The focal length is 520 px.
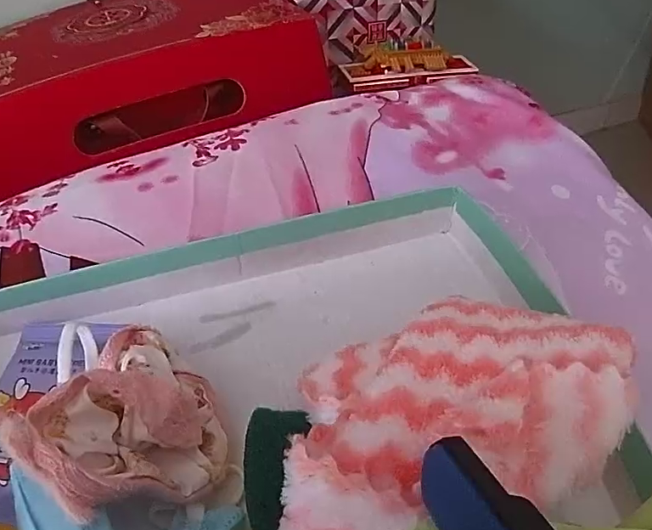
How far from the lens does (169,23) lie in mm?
447

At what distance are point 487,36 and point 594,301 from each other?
0.835m

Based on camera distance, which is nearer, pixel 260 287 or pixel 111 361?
pixel 111 361

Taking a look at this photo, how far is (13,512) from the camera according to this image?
155 millimetres

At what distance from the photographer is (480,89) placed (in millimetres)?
417

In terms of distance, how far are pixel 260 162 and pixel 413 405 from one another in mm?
229

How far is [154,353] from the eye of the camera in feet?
0.613

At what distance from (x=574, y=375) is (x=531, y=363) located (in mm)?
14

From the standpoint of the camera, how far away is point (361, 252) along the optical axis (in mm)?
278

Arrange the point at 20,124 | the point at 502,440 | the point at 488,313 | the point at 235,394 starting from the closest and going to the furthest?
the point at 502,440, the point at 488,313, the point at 235,394, the point at 20,124

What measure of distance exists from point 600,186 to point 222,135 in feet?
0.918

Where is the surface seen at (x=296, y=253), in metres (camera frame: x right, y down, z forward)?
(-0.015, -0.006, 0.266)

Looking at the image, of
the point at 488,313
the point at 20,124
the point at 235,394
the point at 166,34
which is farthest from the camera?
the point at 166,34

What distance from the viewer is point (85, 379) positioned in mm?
150

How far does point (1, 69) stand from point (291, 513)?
0.458 m

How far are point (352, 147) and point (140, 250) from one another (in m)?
0.157

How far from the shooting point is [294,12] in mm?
464

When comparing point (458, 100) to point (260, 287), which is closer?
point (260, 287)

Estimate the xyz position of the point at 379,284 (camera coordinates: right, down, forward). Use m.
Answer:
(0.027, 0.010, 0.265)

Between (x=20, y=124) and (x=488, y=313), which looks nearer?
(x=488, y=313)

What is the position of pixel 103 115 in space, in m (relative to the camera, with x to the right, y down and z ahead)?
(-0.181, -0.128, 0.398)

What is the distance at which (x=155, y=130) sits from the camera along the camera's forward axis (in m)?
0.421

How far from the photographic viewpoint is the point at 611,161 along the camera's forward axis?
48.36 inches
